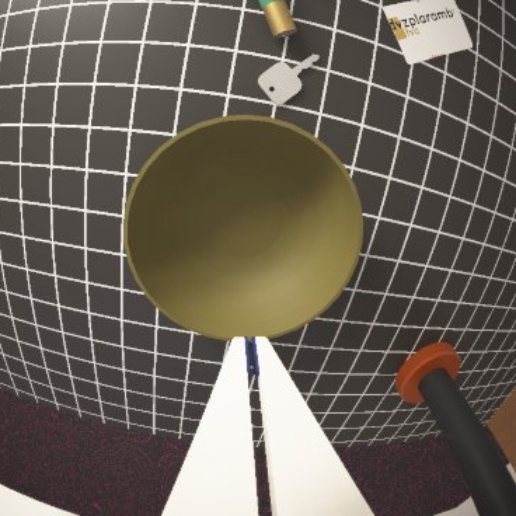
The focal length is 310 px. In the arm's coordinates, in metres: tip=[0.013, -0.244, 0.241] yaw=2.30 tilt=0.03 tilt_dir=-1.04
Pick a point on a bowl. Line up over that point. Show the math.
Bowl: at (243, 227)
Spot straight below the gripper: (241, 223)
Error right in the image ≈ 0.001 m
Error up in the image ≈ -0.003 m
Image right, in the arm's axes = (cos(yaw), sin(yaw)) = (cos(2.30), sin(2.30)) = (-0.666, 0.746)
Image up, in the arm's axes = (-sin(yaw), cos(yaw)) = (-0.746, -0.666)
Move = error right · image right + error up · image up = 0.001 · (-0.666, 0.746) + (-0.003) · (-0.746, -0.666) = (0.002, 0.003) m
Target = tip + move = (0.013, -0.244) + (0.002, 0.003) = (0.015, -0.241) m
Length of the move = √(0.002² + 0.003²) = 0.004 m
Lined up before the move (within 0.02 m)? 0.004 < 0.02, so yes
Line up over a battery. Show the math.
Battery: at (274, 6)
Spot straight below the gripper: (241, 223)
Error right in the image ≈ 0.020 m
Error up in the image ≈ 0.169 m
Image right, in the arm's axes = (cos(yaw), sin(yaw)) = (cos(2.30), sin(2.30)) = (-0.666, 0.746)
Image up, in the arm's axes = (-sin(yaw), cos(yaw)) = (-0.746, -0.666)
Move = error right · image right + error up · image up = 0.020 · (-0.666, 0.746) + 0.169 · (-0.746, -0.666) = (-0.139, -0.098) m
Target = tip + move = (0.013, -0.244) + (-0.139, -0.098) = (-0.126, -0.342) m
Length of the move = √((-0.139)² + (-0.098)²) = 0.170 m
Lined up before the move (within 0.02 m)? 0.170 ≥ 0.02, so no
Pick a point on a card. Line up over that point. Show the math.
Card: at (428, 28)
Spot straight below the gripper: (241, 223)
Error right in the image ≈ 0.158 m
Error up in the image ≈ 0.183 m
Image right, in the arm's axes = (cos(yaw), sin(yaw)) = (cos(2.30), sin(2.30)) = (-0.666, 0.746)
Image up, in the arm's axes = (-sin(yaw), cos(yaw)) = (-0.746, -0.666)
Move = error right · image right + error up · image up = 0.158 · (-0.666, 0.746) + 0.183 · (-0.746, -0.666) = (-0.242, -0.004) m
Target = tip + move = (0.013, -0.244) + (-0.242, -0.004) = (-0.229, -0.248) m
Length of the move = √((-0.242)² + (-0.004)²) = 0.242 m
Lined up before the move (within 0.02 m)? 0.242 ≥ 0.02, so no
